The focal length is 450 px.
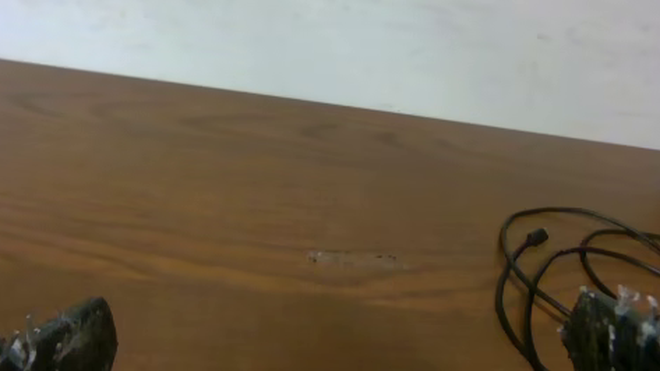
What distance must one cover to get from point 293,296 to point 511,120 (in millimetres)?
446

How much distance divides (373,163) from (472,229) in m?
0.128

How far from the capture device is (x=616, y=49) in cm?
57.5

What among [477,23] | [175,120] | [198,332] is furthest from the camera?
[477,23]

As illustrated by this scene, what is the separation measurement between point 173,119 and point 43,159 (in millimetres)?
139

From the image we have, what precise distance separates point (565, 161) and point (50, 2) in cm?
66.2

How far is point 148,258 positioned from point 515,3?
0.502 m

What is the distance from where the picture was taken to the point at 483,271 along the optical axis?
1.205 ft

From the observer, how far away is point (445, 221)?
0.419 meters

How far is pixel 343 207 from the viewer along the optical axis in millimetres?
415

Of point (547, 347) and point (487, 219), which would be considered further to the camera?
point (487, 219)

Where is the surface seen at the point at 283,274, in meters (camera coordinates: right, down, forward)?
(-0.034, 0.065, 0.334)

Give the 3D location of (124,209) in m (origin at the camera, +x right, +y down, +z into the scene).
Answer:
(-0.167, 0.020, 0.369)

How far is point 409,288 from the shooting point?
34.1 cm

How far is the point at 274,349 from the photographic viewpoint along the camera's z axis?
0.281 m

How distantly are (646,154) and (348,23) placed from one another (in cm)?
45.1

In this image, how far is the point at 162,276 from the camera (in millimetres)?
315

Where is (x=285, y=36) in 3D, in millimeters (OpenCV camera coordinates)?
(-56, -186, 564)

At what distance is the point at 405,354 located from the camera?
290 millimetres

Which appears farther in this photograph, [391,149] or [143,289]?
[391,149]

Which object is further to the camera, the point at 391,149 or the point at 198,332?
the point at 391,149

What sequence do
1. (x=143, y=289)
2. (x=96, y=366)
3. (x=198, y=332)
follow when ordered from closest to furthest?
(x=96, y=366)
(x=198, y=332)
(x=143, y=289)

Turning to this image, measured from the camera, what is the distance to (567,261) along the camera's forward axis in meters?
0.393
